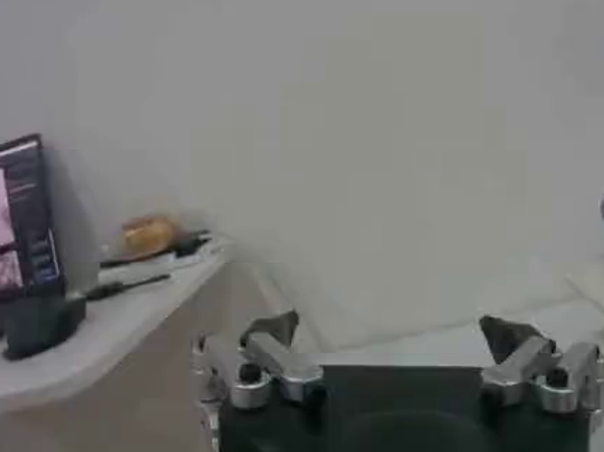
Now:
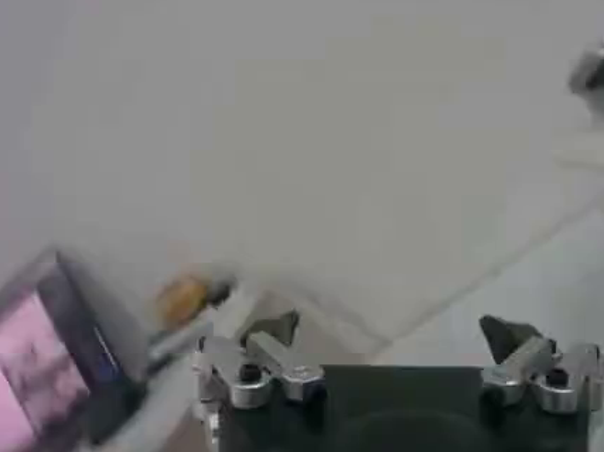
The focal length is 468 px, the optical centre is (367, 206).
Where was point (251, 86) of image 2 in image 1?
[294, 60]
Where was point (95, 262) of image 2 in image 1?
[74, 164]
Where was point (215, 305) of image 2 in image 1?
[179, 254]
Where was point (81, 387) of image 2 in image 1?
[15, 280]
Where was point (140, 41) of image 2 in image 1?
out of view
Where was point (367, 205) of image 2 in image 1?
[359, 215]
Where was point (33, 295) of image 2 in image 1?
out of view
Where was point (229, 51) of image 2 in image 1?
[287, 17]
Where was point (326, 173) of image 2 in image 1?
[333, 170]
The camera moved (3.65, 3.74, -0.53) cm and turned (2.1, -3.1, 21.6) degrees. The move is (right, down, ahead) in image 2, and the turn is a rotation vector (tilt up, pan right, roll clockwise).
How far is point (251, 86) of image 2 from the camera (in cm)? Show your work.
Match in image 1: (294, 60)
Lens distortion: small
Corrected for the turn = (294, 60) rotated by (-2.1, 3.1, -21.6) degrees = (275, 111)
Parallax in y = 111 - 86 = 25 px
Pixels from centre = 111 - 206 = -95 px
Depth = (focal length * move down - pixels from centre * move ahead) / parallax = (468 * 3.74 - (-95) * (-0.53)) / 25 = (1750.32 - 50.35) / 25 = 1699.97 / 25 = 68.0 cm
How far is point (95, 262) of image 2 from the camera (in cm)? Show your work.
Match in image 1: (74, 164)
Lens distortion: small
Corrected for the turn = (74, 164) rotated by (-2.1, 3.1, -21.6) degrees = (115, 285)
Parallax in y = 285 - 262 = 23 px
Pixels from centre = 285 - 206 = 79 px
Depth = (focal length * move down - pixels from centre * move ahead) / parallax = (468 * 3.74 - 79 * (-0.53)) / 23 = (1750.32 - (-41.87)) / 23 = 1792.19 / 23 = 77.9 cm
